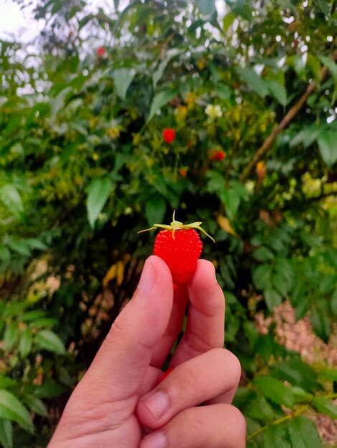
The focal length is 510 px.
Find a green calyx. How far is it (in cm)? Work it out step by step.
Position in the image: (179, 227)
Edges: (140, 230), (214, 240)
Span in the image = sqrt((214 - 140)^2 + (240 - 230)^2) = 75 px
Actual span: about 3.4 cm
Distance = focal length * actual span / span in the image = 510 * 3.4 / 75 = 23.1 cm
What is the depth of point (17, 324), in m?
0.34
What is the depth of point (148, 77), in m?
0.34
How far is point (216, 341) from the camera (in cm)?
25.8
